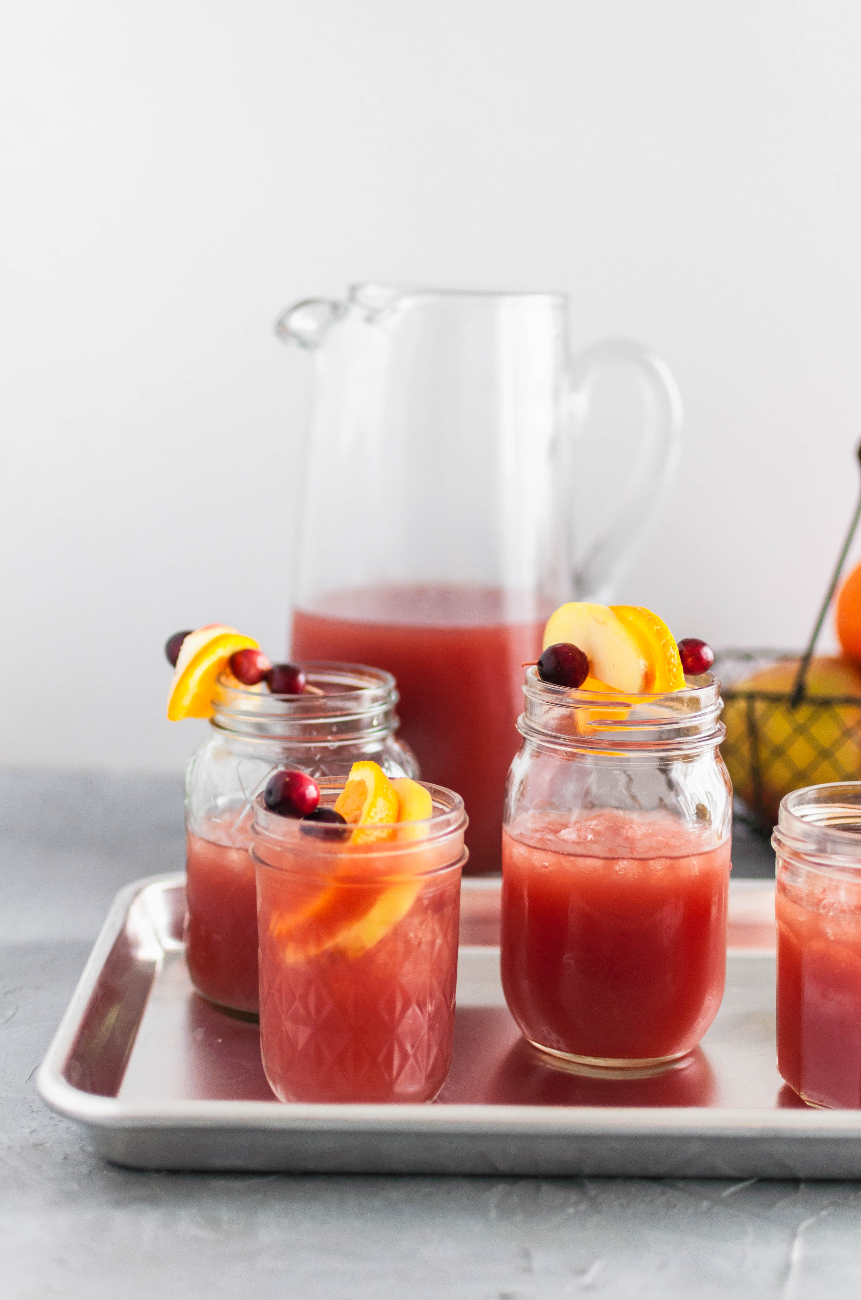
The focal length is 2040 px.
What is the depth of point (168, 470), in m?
1.00
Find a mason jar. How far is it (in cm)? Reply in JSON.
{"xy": [615, 875], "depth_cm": 65.3}
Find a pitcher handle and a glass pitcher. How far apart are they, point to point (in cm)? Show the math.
Pitcher handle: pixel (644, 464), depth: about 89.2 cm
Glass pitcher: pixel (458, 507), depth: about 82.9 cm
Gap in the image plane: about 8.5 cm
Depth gap = 89.2 - 82.9 = 6.3 cm
Total distance = sqrt(gap in the image plane^2 + depth gap^2) = sqrt(8.5^2 + 6.3^2) = 10.6 cm
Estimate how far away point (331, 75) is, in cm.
96.8
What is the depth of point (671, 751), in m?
0.67
